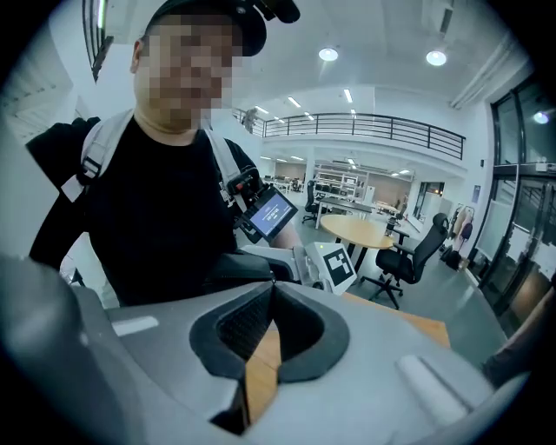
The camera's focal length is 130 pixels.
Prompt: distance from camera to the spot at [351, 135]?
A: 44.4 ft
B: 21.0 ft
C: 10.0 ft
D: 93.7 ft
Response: C

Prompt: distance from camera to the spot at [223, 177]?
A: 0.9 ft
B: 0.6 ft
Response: A

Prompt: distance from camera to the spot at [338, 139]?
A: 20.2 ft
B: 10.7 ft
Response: B

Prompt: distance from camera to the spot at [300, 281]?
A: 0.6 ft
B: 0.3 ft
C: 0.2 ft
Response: A

